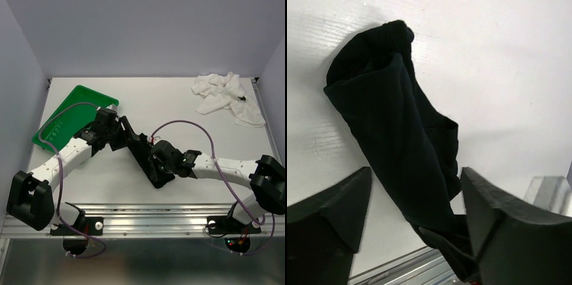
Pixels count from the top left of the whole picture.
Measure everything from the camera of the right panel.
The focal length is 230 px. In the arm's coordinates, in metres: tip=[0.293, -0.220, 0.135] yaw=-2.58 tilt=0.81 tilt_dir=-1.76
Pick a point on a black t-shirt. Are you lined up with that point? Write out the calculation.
Black t-shirt: pixel (394, 136)
Where the gripper would land if it went straight down: (362, 137)
Offset right in the picture ≈ 0.024 m
Offset up in the picture ≈ 0.002 m
Picture right, in the arm's axes = (cos(yaw), sin(yaw)) = (cos(-2.58), sin(-2.58)) = (-0.846, -0.533)
Picture up, in the arm's axes = (-sin(yaw), cos(yaw)) = (0.533, -0.846)
Move = offset right * picture right + offset up * picture up = 0.024 * (-0.846, -0.533) + 0.002 * (0.533, -0.846) = (-0.019, -0.014) m
Goal = tip + move = (0.293, -0.220) + (-0.019, -0.014) = (0.274, -0.234) m
Distance to move = sqrt((-0.019)^2 + (-0.014)^2) = 0.024 m
Lined up (within 0.02 m)? 0.024 >= 0.02, so no
